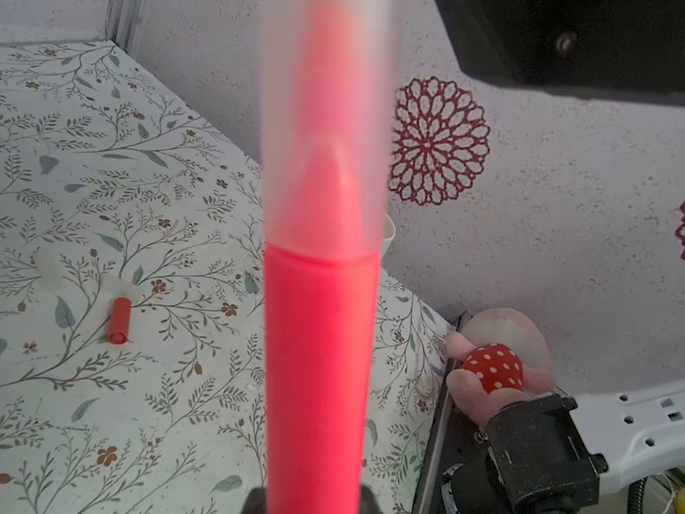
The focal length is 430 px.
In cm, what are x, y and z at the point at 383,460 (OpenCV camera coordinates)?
(3.9, 19.3, 43.5)

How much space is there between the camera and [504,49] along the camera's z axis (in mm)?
121

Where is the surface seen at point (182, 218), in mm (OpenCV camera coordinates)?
(-195, -43, 505)

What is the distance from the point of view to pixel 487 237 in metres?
0.653

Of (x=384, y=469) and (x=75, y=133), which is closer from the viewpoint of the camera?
(x=384, y=469)

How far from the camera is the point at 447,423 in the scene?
1.678ft

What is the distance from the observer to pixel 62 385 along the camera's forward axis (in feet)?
1.042

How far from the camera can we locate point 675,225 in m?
0.562

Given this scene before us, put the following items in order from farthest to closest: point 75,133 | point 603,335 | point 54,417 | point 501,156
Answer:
1. point 603,335
2. point 501,156
3. point 75,133
4. point 54,417

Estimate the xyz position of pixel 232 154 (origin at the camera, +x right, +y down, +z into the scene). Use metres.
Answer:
(-0.173, -0.147, 0.651)

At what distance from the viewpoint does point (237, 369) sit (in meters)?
0.411

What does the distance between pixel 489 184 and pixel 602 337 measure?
270 mm

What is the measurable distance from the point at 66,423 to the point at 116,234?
196mm

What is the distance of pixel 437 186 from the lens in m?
0.652

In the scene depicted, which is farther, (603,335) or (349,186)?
(603,335)

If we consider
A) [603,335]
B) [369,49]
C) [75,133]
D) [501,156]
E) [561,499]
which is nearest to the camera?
[369,49]

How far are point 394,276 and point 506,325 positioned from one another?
0.669 ft

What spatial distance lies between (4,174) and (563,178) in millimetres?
653

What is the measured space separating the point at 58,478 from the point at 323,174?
33.6cm

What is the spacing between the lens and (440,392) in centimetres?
55.2

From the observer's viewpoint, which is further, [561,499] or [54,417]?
[561,499]

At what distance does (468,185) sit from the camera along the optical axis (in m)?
0.633

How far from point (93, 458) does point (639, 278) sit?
660 mm
